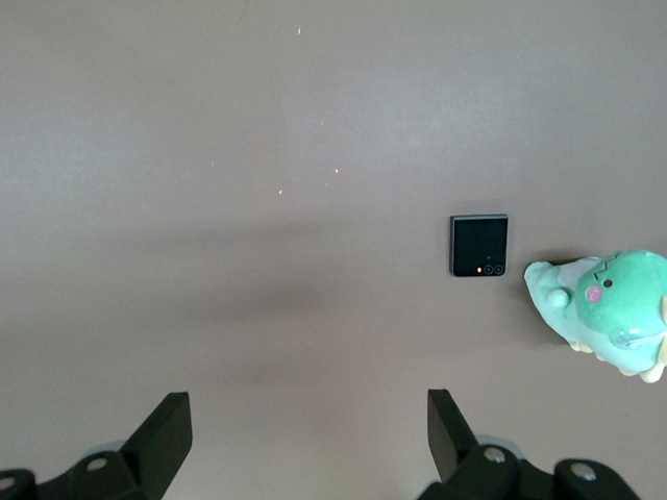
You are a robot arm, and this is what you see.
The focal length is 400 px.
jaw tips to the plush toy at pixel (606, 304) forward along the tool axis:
235 millimeters
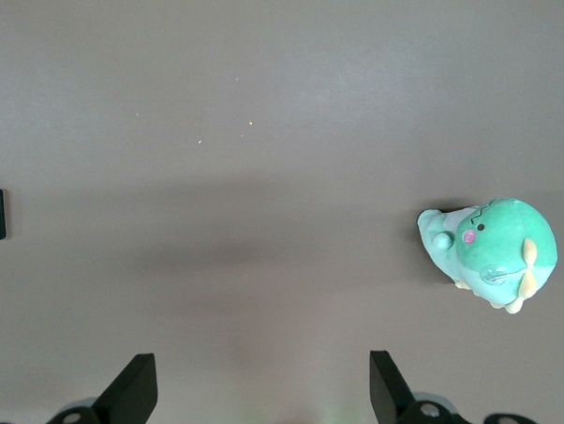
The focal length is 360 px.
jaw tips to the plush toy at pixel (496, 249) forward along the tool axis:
234 millimeters
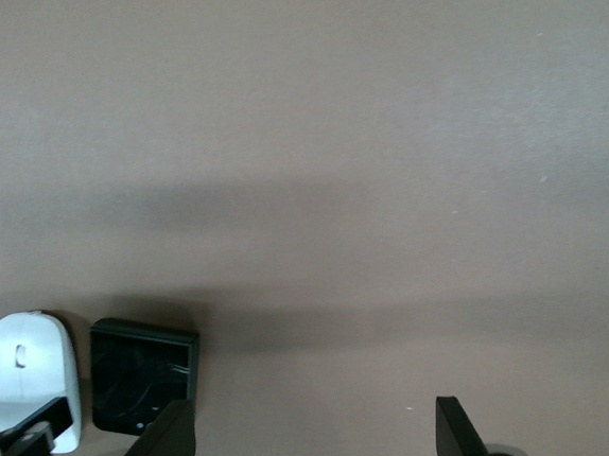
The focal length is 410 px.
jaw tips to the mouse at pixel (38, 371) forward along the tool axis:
116 millimeters
